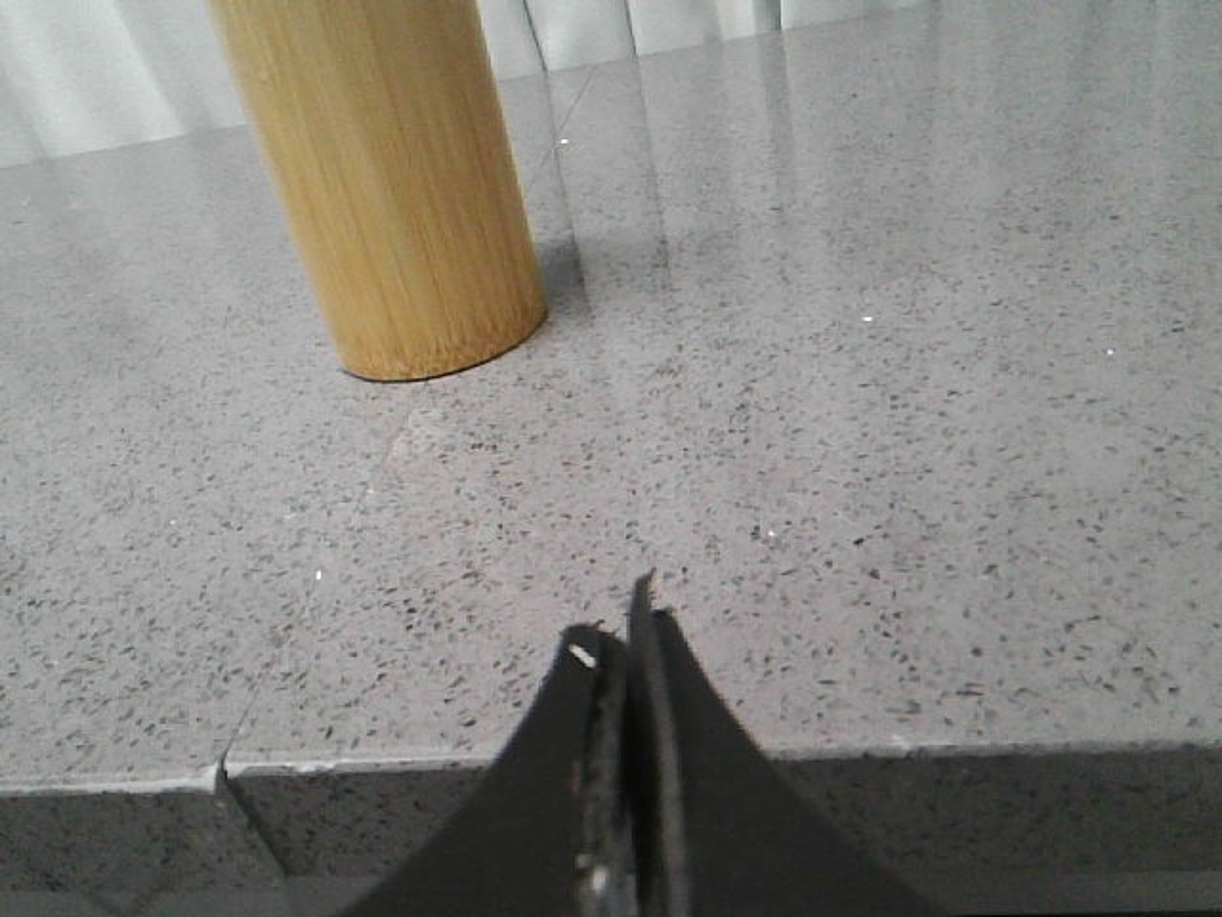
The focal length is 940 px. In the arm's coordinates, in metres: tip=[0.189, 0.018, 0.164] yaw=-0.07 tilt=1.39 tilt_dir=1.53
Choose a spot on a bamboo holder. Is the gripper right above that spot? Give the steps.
Bamboo holder: at (371, 94)
Going straight down, the gripper lands: below the picture
Error right in the picture ≈ -0.063 m
Error up in the picture ≈ 0.202 m
Picture right, in the arm's axes = (cos(yaw), sin(yaw)) = (cos(-0.07), sin(-0.07)) = (0.998, -0.070)
Picture up, in the arm's axes = (-sin(yaw), cos(yaw)) = (0.070, 0.998)
Move = error right × picture right + error up × picture up = -0.063 × (0.998, -0.070) + 0.202 × (0.070, 0.998) = (-0.049, 0.206) m
New position = tip + move = (0.189, 0.018) + (-0.049, 0.206) = (0.140, 0.224) m
Distance to move = √((-0.049)² + 0.206²) = 0.212 m
Lined up (within 0.02 m)? 0.212 ≥ 0.02, so no
